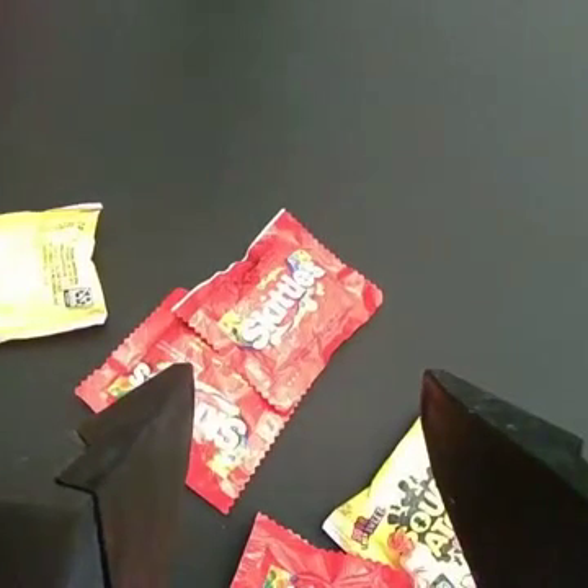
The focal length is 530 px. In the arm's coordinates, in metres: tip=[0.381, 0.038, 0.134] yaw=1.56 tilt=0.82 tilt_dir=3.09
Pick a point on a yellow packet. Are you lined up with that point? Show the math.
Yellow packet: at (20, 275)
Spot straight below the gripper: (277, 478)
Gap right in the image ≈ -0.120 m
Gap up in the image ≈ 0.086 m
Image right, in the arm's axes = (cos(yaw), sin(yaw)) = (cos(1.56), sin(1.56)) = (0.011, 1.000)
Image up, in the arm's axes = (-sin(yaw), cos(yaw)) = (-1.000, 0.011)
Move = gap right × image right + gap up × image up = -0.120 × (0.011, 1.000) + 0.086 × (-1.000, 0.011) = (-0.087, -0.119) m
New position = tip + move = (0.381, 0.038) + (-0.087, -0.119) = (0.294, -0.081) m
Length of the move = √((-0.087)² + (-0.119)²) = 0.147 m
Lined up (within 0.02 m)? 0.147 ≥ 0.02, so no
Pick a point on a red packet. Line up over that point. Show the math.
Red packet: at (278, 309)
Spot straight below the gripper: (277, 478)
Gap right in the image ≈ 0.000 m
Gap up in the image ≈ 0.076 m
Image right, in the arm's axes = (cos(yaw), sin(yaw)) = (cos(1.56), sin(1.56)) = (0.011, 1.000)
Image up, in the arm's axes = (-sin(yaw), cos(yaw)) = (-1.000, 0.011)
Move = gap right × image right + gap up × image up = 0.000 × (0.011, 1.000) + 0.076 × (-1.000, 0.011) = (-0.076, 0.001) m
New position = tip + move = (0.381, 0.038) + (-0.076, 0.001) = (0.305, 0.039) m
Length of the move = √((-0.076)² + 0.001²) = 0.076 m
Lined up before moving (within 0.02 m)? 0.076 ≥ 0.02, so no
